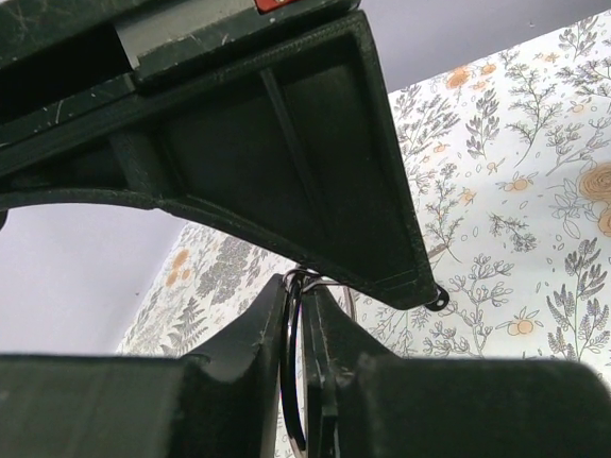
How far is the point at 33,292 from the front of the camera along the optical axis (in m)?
0.620

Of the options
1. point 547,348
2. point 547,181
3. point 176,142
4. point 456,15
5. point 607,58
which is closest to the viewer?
point 176,142

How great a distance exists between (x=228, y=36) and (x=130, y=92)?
2.6cm

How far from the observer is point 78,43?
0.081 meters

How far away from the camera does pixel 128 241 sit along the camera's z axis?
740 mm

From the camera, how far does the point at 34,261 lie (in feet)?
2.054

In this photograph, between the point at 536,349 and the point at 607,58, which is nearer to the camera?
the point at 536,349

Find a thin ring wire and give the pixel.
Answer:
(290, 383)

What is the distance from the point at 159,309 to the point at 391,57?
0.529 m

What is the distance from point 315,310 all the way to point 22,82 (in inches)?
3.30

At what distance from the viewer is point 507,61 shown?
491mm

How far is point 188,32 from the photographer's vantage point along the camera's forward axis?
8.2 centimetres

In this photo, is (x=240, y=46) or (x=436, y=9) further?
(x=436, y=9)

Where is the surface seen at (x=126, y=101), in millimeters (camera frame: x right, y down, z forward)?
(-39, -28, 90)

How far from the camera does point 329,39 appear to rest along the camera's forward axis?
8.6cm

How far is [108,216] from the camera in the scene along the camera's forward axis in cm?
71.9

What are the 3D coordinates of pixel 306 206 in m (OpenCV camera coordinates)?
(0.000, -0.006, 0.108)

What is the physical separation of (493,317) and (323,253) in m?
0.256
